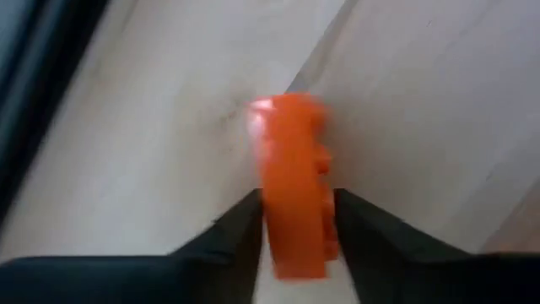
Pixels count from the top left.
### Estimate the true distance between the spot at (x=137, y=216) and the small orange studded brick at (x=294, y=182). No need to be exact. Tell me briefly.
Approximately 0.09 m.

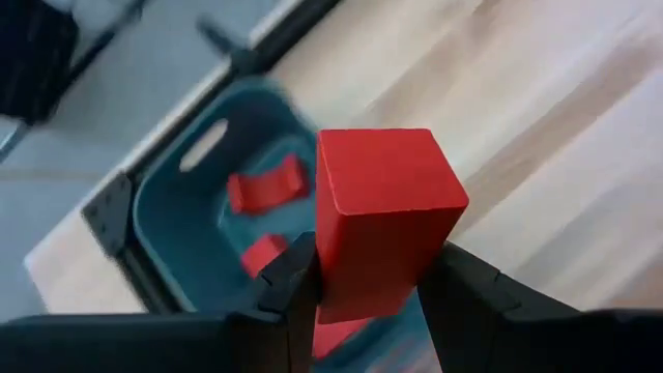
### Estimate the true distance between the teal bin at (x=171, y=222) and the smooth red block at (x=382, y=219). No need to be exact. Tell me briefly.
Approximately 0.24 m.

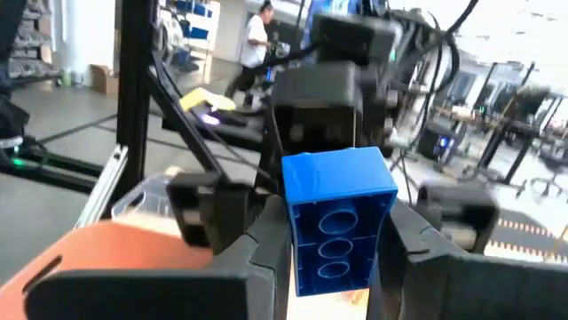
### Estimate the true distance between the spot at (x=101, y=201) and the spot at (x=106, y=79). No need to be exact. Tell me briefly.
Approximately 3.94 m.

